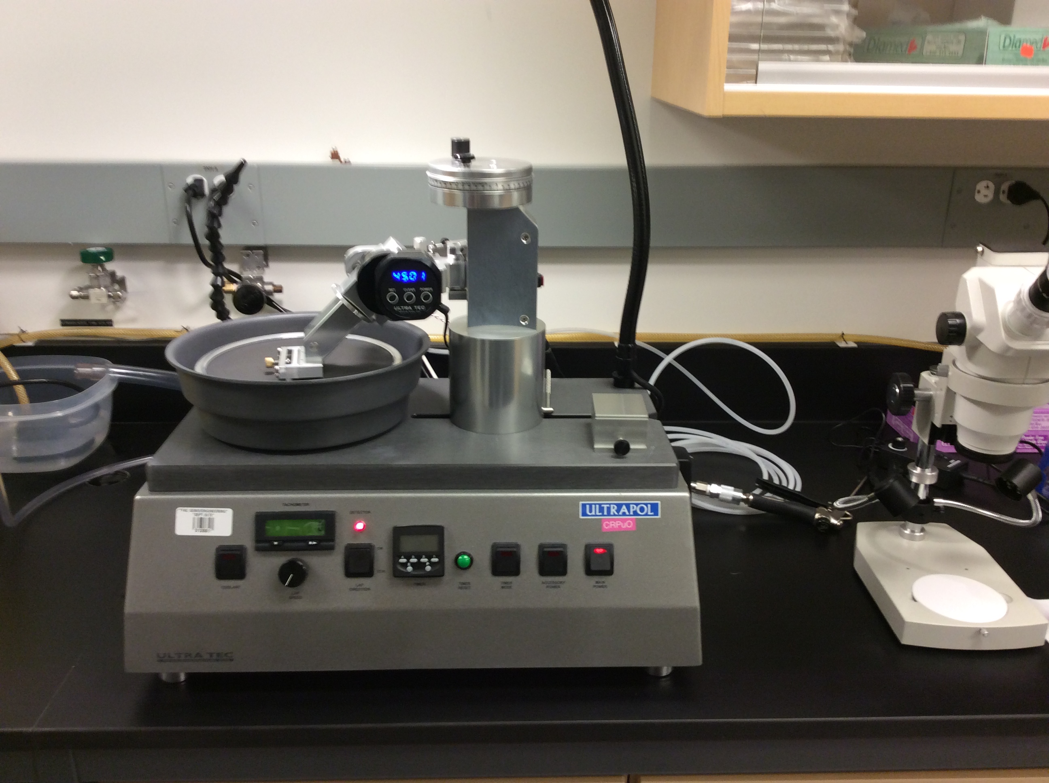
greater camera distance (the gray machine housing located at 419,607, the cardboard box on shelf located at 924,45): The cardboard box on shelf
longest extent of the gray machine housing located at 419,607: 42 centimetres
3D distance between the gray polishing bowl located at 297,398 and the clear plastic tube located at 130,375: 39 centimetres
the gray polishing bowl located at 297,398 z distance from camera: 79 centimetres
